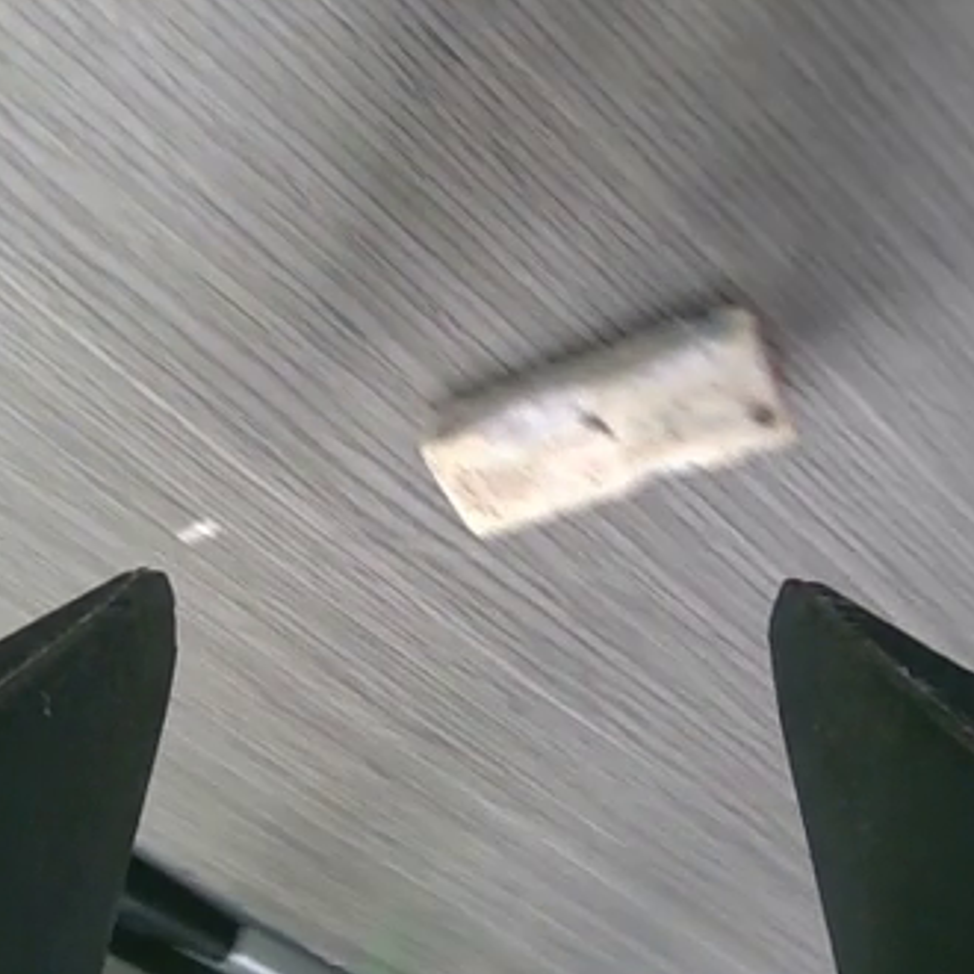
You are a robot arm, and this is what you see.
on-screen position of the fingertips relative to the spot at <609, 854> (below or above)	above
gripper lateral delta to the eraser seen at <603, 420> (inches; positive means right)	+0.8
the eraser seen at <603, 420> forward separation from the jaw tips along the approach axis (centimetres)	3.5
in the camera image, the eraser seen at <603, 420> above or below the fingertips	above
